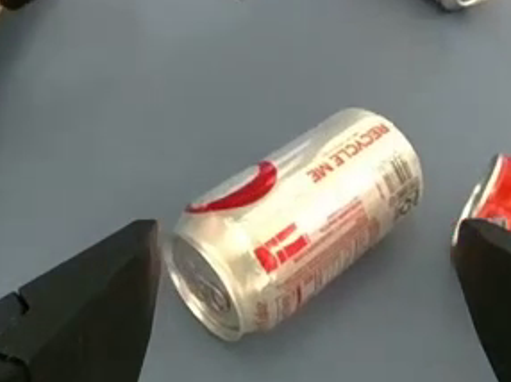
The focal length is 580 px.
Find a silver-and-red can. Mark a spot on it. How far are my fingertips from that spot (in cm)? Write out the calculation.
Where the fingertips would meet: at (309, 246), depth: about 11.0 cm
Silver-and-red can: at (272, 234), depth: about 23.2 cm
Forward = object depth - fingertip depth = 23.2 - 11.0 = 12.2 cm
Right of the fingertips: about -0.3 cm
Down from the fingertips: about 1.7 cm
Straight-line distance = sqrt(forward^2 + right^2 + down^2) = sqrt(12.2^2 + (-0.3)^2 + 1.7^2) = 12.3 cm
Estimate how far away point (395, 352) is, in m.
0.267
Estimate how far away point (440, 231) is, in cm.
31.7
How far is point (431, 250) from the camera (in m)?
0.308
